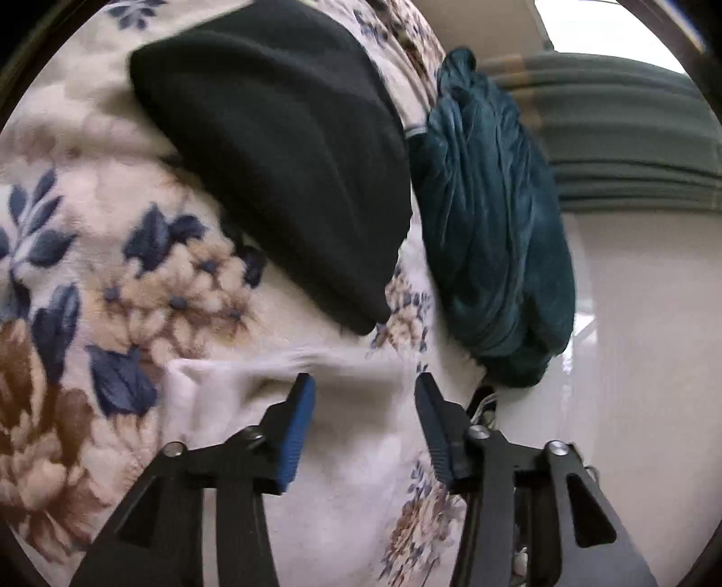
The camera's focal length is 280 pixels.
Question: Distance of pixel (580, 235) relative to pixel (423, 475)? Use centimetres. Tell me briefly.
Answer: Estimated: 137.8 centimeters.

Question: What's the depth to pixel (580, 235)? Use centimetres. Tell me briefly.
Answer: 106.7 centimeters.

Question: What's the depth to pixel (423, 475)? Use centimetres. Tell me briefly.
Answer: Roughly 42.0 centimeters from the viewpoint.

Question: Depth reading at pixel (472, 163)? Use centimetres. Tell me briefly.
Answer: Roughly 44.1 centimeters.

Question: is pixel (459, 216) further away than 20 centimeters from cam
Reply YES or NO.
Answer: YES

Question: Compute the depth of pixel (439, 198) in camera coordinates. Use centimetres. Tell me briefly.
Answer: About 39.8 centimeters from the camera.

